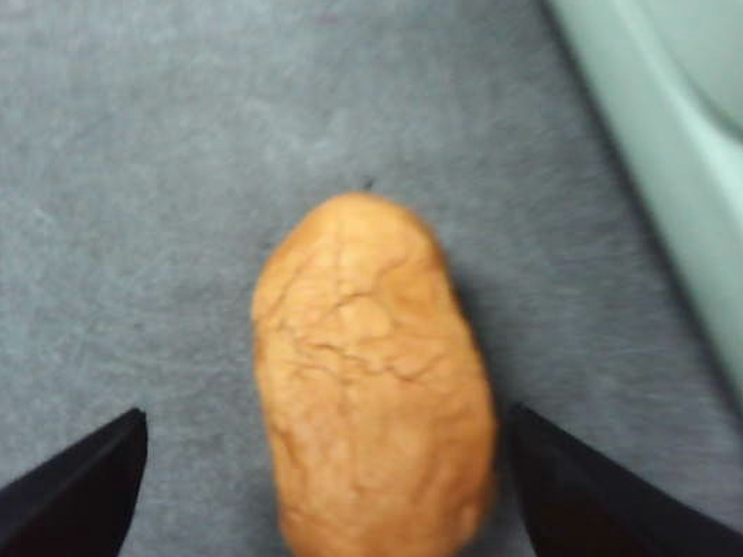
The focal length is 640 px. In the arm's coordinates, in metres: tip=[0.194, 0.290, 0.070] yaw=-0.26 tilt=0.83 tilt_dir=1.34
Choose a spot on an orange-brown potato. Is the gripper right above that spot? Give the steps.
Orange-brown potato: pixel (375, 390)
Going straight down, the gripper lands at: (331, 429)
Error right in the picture ≈ 0.008 m
Error up in the picture ≈ 0.007 m
Picture right, in the arm's axes = (cos(yaw), sin(yaw)) = (cos(-0.26), sin(-0.26)) = (0.966, -0.257)
Picture up, in the arm's axes = (-sin(yaw), cos(yaw)) = (0.257, 0.966)
Move = error right × picture right + error up × picture up = 0.008 × (0.966, -0.257) + 0.007 × (0.257, 0.966) = (0.010, 0.005) m
New position = tip + move = (0.194, 0.290) + (0.010, 0.005) = (0.204, 0.295) m
Distance to move = √(0.010² + 0.005²) = 0.011 m
Lined up (within 0.02 m)? 0.011 < 0.02, so yes
